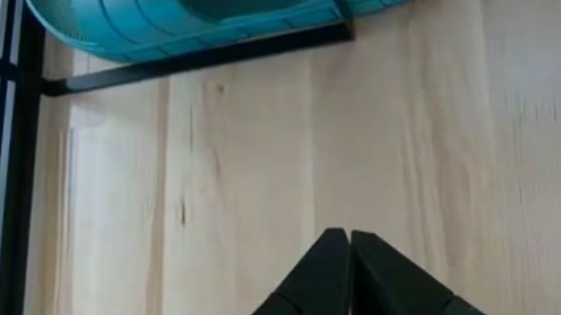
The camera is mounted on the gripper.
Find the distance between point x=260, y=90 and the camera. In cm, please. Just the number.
28.7
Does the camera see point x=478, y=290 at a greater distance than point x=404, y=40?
No
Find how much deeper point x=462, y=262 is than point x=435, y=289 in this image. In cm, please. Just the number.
15.7
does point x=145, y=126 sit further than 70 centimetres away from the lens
No
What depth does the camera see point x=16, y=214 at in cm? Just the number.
31.6
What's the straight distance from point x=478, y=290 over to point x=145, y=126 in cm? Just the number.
20.5
